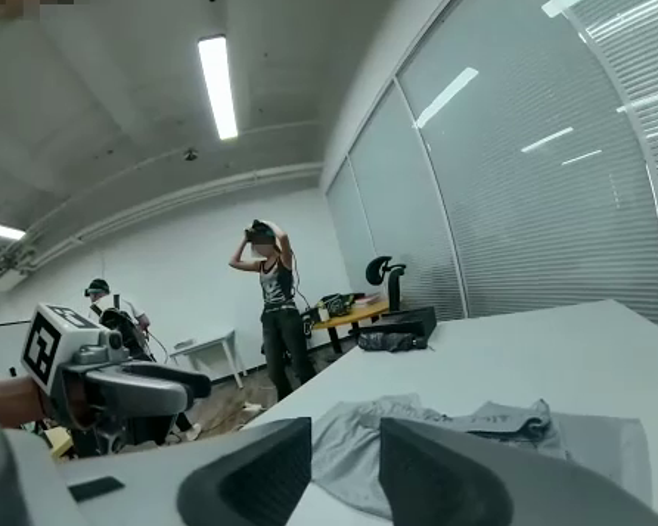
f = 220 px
Q1. What's the difference between how far the pants seen at (351, 457) is and how far the surface at (264, 467) is from the camera, in centimetres?
A1. 20.7

Q2. Tell me how far into the scene the surface at (257, 190) sits, measured from the camera. I need it in centimetres.
A2. 327.7

Q3. How far is the surface at (382, 237) from where the picture was taken, in centimetres?
A3. 214.4

Q4. does the camera sit more than 100cm from the surface at (434, 198)
(Y/N)
A4. Y.

Q5. Is the surface at (188, 246) more than 400cm from where the picture was taken? (Y/N)
A5. N.

Q6. distance from the surface at (434, 198) to the pants seen at (351, 457), in centimetres?
A6. 150.8

Q7. Which is farther from the spot the photo was taken from, the surface at (500, 450) or the surface at (497, 382)?
A7. surface at (497, 382)

Q8. How far apart, point to point, are the surface at (257, 190) and the surface at (264, 467), in centimetres?
A8. 357.2

